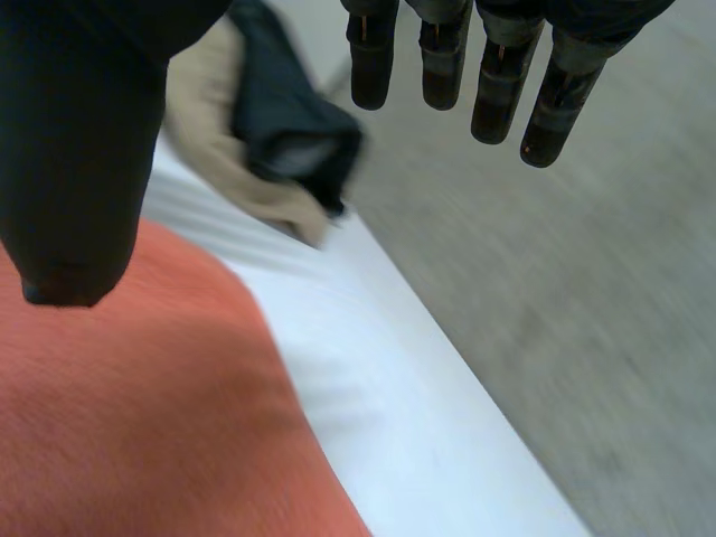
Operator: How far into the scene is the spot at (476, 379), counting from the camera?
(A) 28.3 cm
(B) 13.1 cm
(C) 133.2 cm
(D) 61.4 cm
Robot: D
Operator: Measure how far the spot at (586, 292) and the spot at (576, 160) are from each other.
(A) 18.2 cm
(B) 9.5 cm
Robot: A
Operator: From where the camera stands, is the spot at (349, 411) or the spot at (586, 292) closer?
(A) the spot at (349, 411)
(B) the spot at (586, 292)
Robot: A
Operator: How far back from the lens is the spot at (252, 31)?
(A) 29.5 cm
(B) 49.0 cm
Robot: B
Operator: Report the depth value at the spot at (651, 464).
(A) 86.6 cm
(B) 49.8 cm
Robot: B
